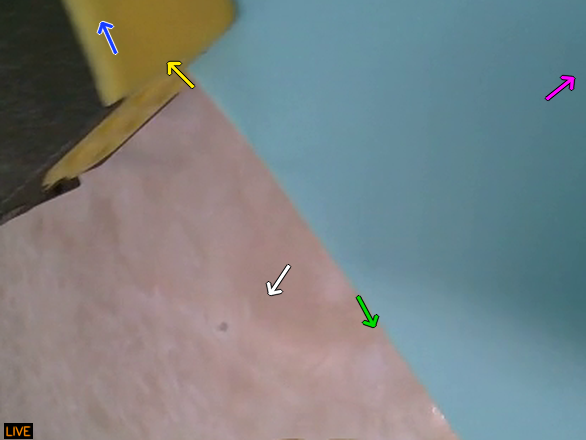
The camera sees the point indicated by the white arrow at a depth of 19.5 cm.
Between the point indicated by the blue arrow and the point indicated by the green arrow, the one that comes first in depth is the point indicated by the blue arrow.
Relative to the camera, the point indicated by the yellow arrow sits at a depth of 12.4 cm.
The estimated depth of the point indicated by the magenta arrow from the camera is 11.9 cm.
